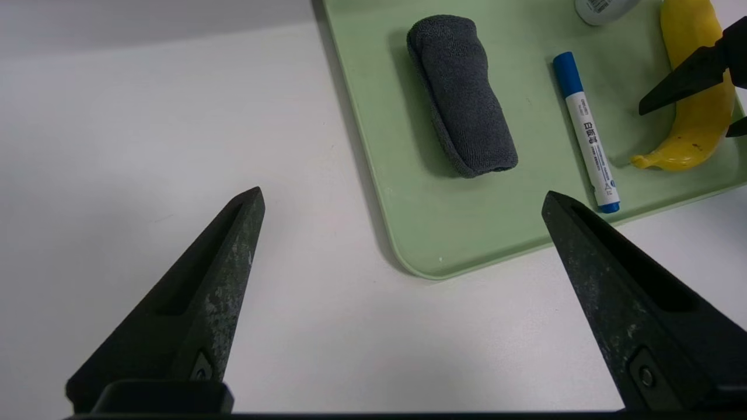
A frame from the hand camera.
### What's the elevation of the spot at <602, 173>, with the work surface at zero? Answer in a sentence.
It's 17mm up.

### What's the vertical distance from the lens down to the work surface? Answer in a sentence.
It's 274mm up.

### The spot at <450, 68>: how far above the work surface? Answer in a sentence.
It's 42mm up.

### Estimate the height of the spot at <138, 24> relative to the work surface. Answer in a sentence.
It's 0mm up.

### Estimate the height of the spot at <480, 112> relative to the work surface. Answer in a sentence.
It's 44mm up.

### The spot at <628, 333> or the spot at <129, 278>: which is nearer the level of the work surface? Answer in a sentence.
It's the spot at <129, 278>.

